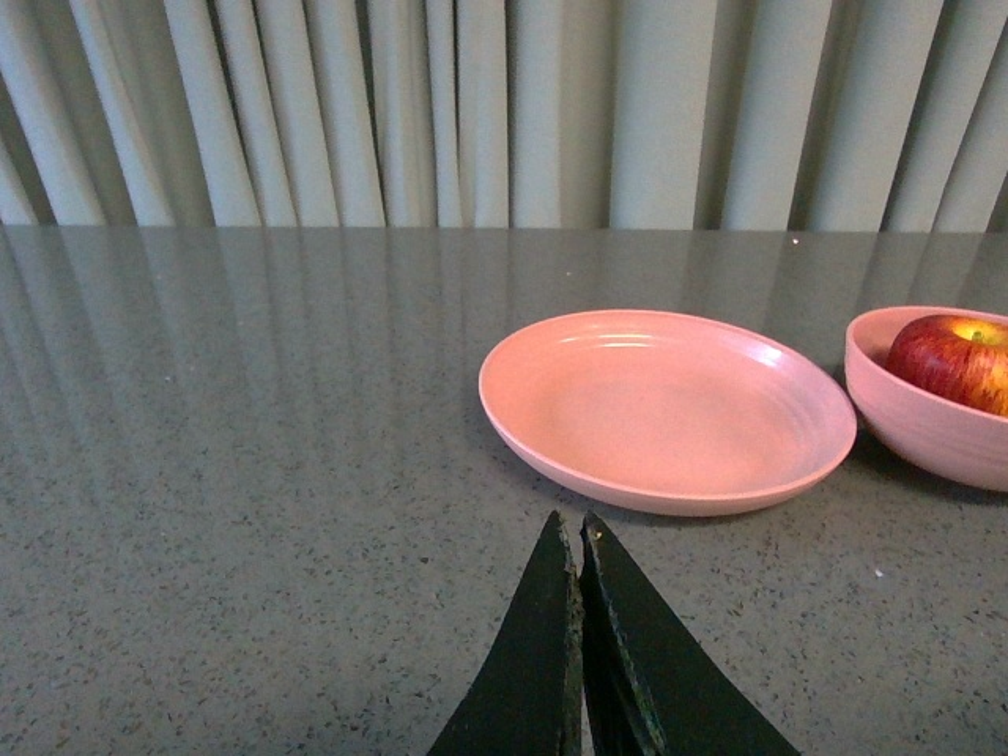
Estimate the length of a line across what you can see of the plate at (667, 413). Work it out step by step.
True span ≈ 18.2 cm
Opposite edges: (480, 382), (851, 444)
Span in the image = √((851 - 480)² + (444 - 382)²) = 376 px
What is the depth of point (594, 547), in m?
0.087
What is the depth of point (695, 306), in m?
0.522
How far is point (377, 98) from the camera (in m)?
0.652
